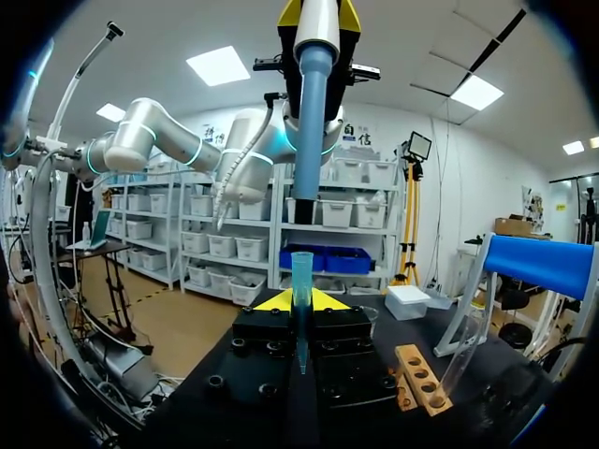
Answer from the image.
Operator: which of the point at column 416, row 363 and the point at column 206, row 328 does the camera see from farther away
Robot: the point at column 206, row 328
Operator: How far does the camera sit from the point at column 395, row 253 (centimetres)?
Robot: 172 cm
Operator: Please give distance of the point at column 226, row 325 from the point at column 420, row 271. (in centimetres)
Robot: 235 cm
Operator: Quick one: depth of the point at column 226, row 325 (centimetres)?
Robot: 148 cm
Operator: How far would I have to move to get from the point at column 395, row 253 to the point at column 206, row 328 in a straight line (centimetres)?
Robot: 186 cm
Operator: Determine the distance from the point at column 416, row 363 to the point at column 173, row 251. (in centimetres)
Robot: 280 cm
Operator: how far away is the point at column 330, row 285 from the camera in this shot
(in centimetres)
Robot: 207 cm
